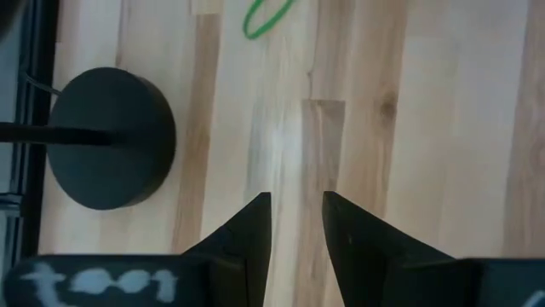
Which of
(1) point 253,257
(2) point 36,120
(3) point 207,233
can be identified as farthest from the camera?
(2) point 36,120

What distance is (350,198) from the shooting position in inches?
9.82

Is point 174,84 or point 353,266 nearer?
point 353,266

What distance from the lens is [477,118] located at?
0.734ft

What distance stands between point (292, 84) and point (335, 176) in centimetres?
9.6

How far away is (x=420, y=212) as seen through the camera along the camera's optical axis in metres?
0.234

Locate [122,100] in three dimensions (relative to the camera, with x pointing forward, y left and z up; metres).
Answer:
(0.283, 0.157, 0.058)

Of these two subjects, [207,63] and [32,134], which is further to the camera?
[207,63]

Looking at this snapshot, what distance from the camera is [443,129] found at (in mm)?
230

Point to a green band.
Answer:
(268, 18)

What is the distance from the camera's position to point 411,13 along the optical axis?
0.779ft

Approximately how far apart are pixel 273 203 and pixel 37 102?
0.313m

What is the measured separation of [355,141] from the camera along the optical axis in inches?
9.80

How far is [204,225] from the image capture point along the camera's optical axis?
11.30 inches

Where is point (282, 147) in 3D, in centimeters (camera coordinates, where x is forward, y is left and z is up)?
(26.6, -0.8, 0.8)

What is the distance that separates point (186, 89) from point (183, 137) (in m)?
0.051

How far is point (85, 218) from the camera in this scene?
32.8cm

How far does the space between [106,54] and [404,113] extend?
0.334 meters
